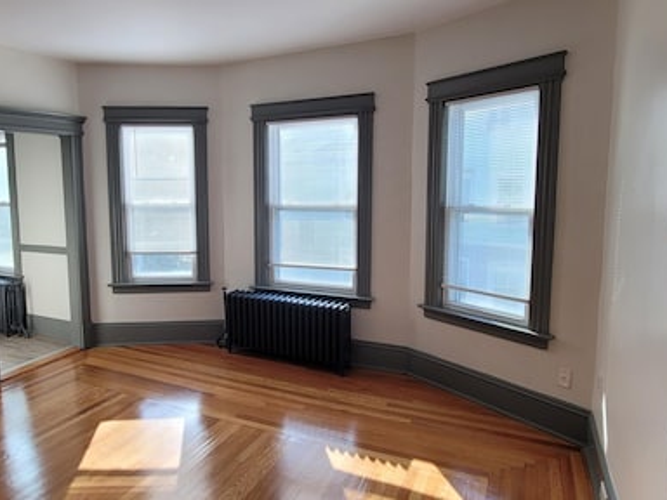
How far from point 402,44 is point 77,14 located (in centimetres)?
225

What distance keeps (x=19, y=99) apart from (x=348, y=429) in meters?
3.62

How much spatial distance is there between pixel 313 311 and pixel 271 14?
2.23 metres

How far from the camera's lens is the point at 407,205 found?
378 cm

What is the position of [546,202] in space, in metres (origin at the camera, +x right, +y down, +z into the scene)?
(1.25, -0.28, 2.96)

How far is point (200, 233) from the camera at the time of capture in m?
4.51

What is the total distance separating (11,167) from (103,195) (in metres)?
1.11

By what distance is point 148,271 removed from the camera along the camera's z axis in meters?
4.61

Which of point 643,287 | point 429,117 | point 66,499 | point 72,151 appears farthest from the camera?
point 72,151

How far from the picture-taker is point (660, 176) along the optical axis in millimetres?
1672

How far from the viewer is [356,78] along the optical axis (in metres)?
3.84

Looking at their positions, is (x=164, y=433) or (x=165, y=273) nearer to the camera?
(x=164, y=433)

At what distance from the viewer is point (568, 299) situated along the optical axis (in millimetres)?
2935

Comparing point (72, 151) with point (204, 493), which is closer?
point (204, 493)

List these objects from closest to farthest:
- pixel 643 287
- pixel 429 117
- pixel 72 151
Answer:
pixel 643 287 → pixel 429 117 → pixel 72 151

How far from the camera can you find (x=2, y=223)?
4.81 m

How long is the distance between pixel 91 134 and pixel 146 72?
77cm

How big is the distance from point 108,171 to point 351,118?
229 centimetres

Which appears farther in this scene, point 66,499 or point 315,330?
point 315,330

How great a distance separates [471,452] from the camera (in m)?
2.83

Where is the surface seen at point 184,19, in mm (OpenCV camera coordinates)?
(-1001, -1545, 3194)

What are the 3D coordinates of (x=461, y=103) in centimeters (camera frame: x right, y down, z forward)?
(86, -100, 337)

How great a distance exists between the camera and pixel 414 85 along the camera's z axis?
143 inches
